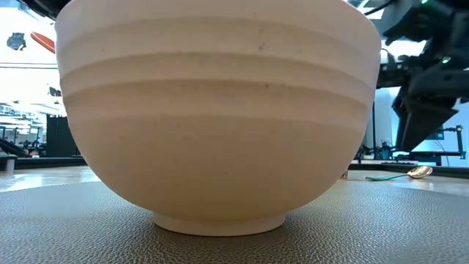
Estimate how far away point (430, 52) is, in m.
0.342
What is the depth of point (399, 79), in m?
0.357
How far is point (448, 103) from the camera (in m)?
0.304
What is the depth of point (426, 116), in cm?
33.0
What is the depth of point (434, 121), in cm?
32.3
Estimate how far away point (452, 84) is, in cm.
27.7
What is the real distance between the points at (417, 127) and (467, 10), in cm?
17.7
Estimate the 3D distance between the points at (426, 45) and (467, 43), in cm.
4.4
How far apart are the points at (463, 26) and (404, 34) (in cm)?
6.9
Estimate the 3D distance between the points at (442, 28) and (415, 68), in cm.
6.5
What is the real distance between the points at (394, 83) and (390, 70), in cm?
4.7
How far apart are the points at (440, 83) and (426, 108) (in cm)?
5.9
